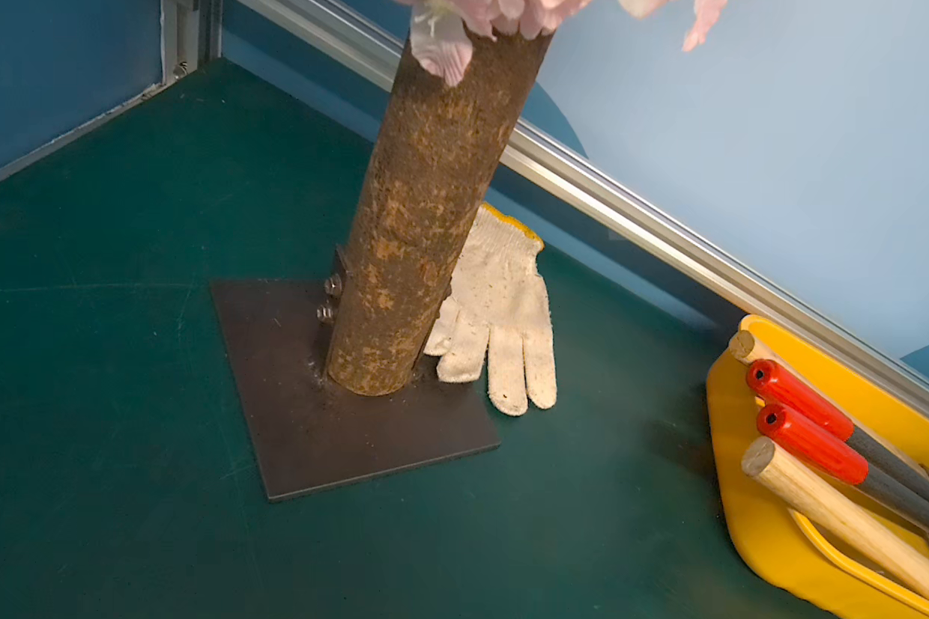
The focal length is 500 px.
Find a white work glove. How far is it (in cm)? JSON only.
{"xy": [495, 319], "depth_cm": 39.0}
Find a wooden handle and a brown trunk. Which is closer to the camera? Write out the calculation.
Wooden handle: at (769, 462), depth ≈ 29.8 cm
Brown trunk: at (445, 132), depth ≈ 19.5 cm
Depths: 19.5 < 29.8
Closer: brown trunk
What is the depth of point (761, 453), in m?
0.308
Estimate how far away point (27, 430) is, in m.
0.215
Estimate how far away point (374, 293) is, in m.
0.245
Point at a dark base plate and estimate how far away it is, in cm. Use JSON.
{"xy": [330, 438], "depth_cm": 27.3}
